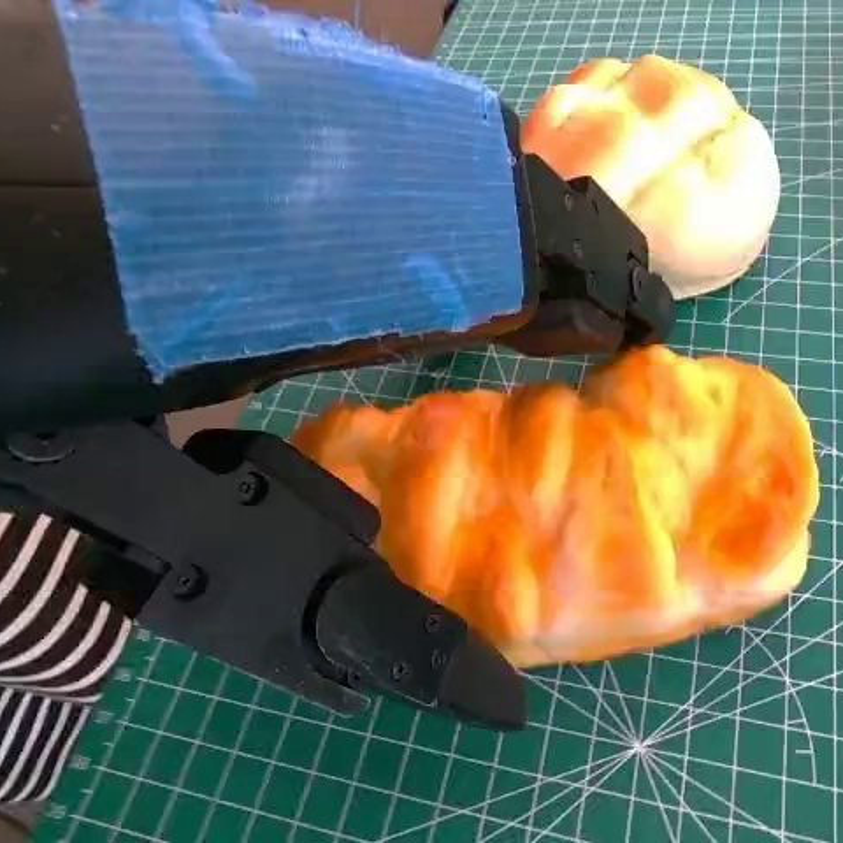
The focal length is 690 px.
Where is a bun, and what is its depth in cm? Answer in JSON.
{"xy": [670, 157], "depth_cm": 17.4}
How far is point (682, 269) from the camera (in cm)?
18.4
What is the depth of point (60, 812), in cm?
14.7
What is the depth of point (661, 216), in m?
0.173
